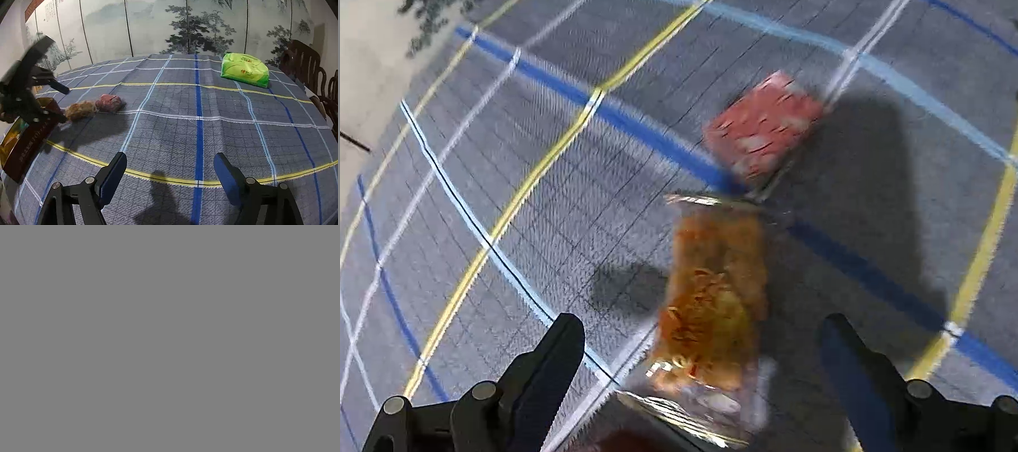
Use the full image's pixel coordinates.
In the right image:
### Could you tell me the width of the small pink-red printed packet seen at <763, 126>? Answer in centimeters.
I'd say 3.2 cm.

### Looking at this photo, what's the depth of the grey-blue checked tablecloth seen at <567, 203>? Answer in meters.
Roughly 0.177 m.

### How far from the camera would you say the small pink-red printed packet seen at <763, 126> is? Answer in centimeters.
13.9 cm from the camera.

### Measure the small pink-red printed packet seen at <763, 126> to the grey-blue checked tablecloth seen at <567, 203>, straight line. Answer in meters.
Roughly 0.108 m in a straight line.

